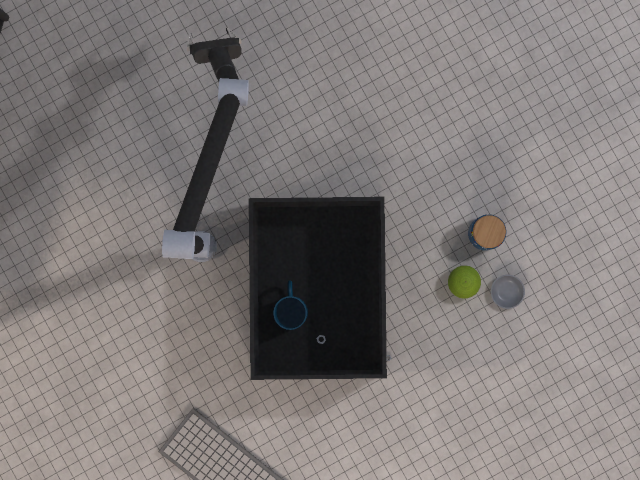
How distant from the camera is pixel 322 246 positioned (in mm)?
3843

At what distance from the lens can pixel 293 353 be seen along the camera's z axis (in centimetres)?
383.6

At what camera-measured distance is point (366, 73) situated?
3.858 metres

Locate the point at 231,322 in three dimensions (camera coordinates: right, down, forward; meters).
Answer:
(-0.207, 0.193, 3.842)

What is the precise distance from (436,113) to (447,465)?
0.822m

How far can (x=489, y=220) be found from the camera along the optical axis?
12.245 ft

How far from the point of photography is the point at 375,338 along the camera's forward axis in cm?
383.5

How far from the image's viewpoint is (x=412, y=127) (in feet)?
12.641

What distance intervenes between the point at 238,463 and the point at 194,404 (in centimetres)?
17.1

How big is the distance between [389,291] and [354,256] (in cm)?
11.6

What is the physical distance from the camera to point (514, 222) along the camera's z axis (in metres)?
3.844

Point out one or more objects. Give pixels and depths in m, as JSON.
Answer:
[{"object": "jar", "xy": [487, 232], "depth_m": 3.731}]

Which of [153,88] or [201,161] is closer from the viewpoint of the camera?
[201,161]

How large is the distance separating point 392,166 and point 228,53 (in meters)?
0.525

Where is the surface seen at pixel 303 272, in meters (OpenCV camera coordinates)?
(-0.039, 0.076, 3.841)

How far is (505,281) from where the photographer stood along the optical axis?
3.835 meters

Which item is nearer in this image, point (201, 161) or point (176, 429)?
point (201, 161)
